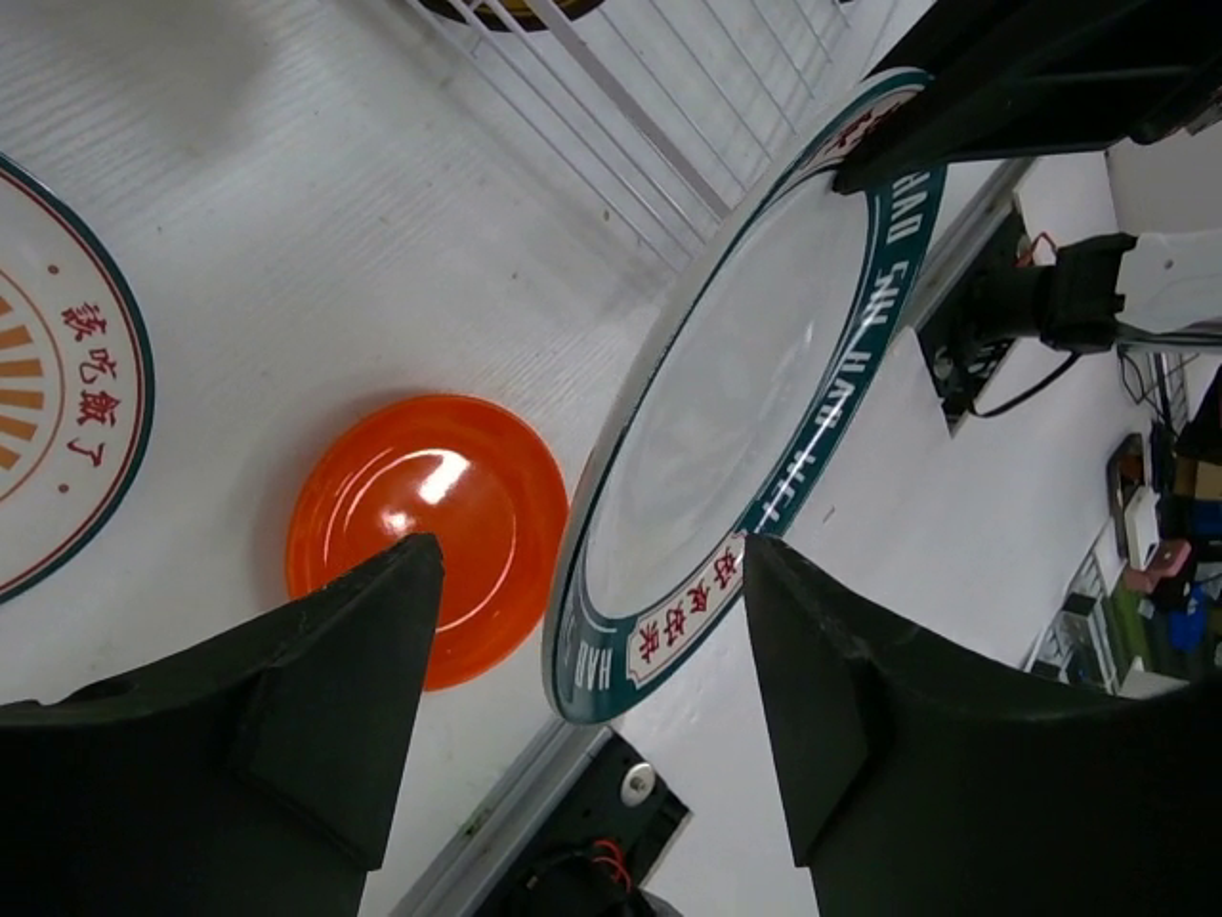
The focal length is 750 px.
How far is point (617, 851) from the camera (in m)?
0.496
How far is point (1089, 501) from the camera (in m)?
0.928
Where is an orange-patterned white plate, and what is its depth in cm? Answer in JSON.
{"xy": [73, 342], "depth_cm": 27.6}
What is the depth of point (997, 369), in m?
0.719
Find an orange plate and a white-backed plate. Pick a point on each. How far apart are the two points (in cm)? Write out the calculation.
Orange plate: at (447, 467), depth ≈ 37.9 cm
White-backed plate: at (749, 381), depth ≈ 22.2 cm
Gap across the image ≈ 12.7 cm
Depth gap = 37.9 - 22.2 = 15.7 cm
Total distance = sqrt(gap across the image^2 + depth gap^2) = sqrt(12.7^2 + 15.7^2) = 20.2 cm
